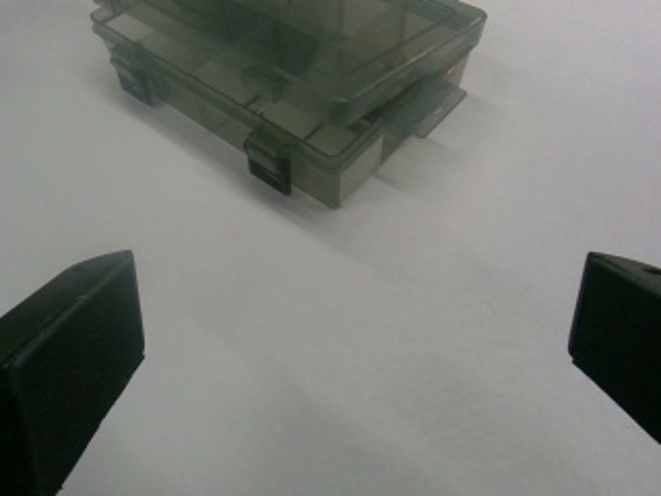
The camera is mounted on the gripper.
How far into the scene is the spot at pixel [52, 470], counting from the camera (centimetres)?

6.2 centimetres.

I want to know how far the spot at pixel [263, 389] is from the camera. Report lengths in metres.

0.189 metres.

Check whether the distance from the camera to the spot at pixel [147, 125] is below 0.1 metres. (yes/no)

No.

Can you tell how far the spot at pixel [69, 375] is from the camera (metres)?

0.066 metres.

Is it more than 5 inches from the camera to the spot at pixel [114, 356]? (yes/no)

No.

